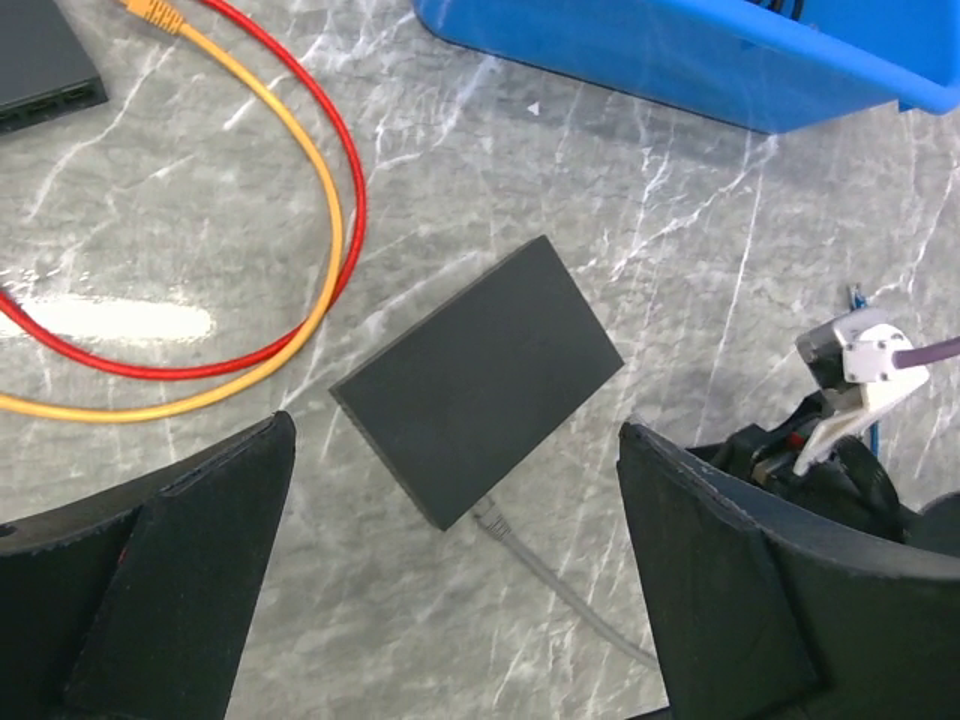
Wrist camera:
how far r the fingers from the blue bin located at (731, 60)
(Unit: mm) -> 335 millimetres from the fingertips.
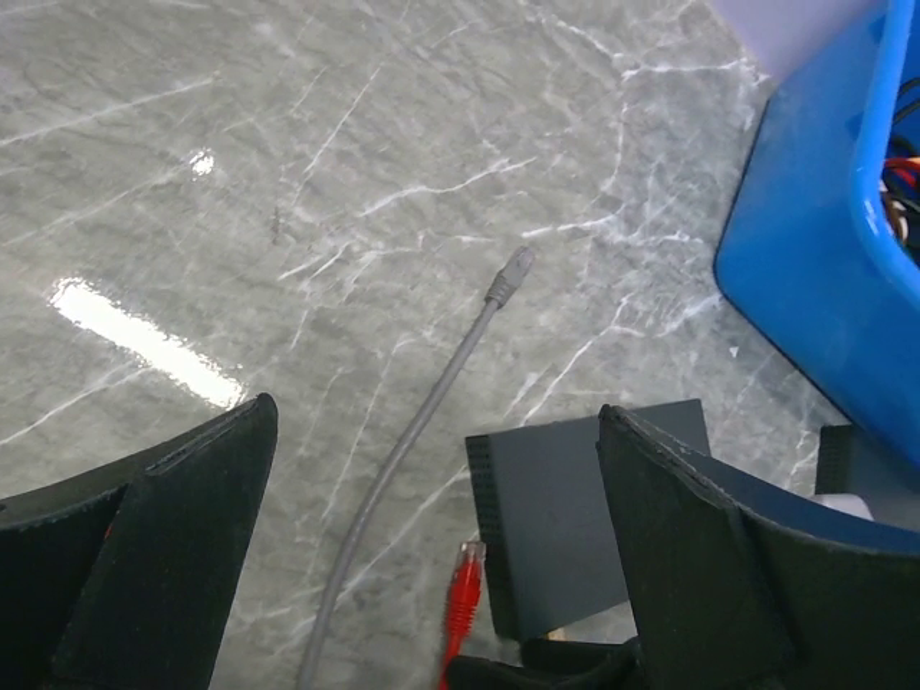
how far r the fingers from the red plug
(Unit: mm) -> 157 millimetres from the fingertips.
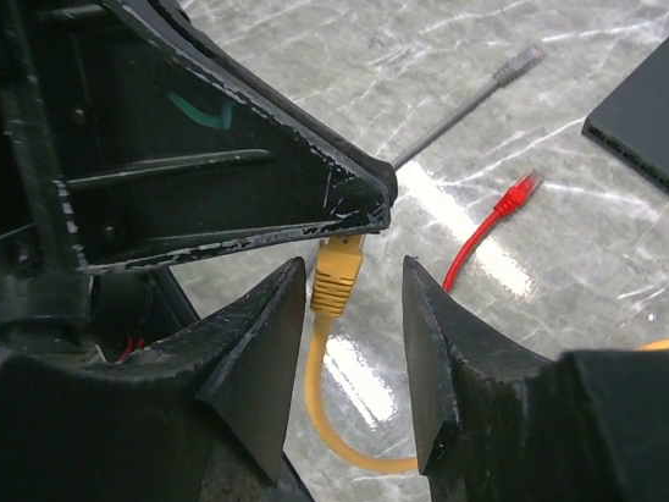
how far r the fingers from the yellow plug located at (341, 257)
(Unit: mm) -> 11 millimetres from the fingertips.
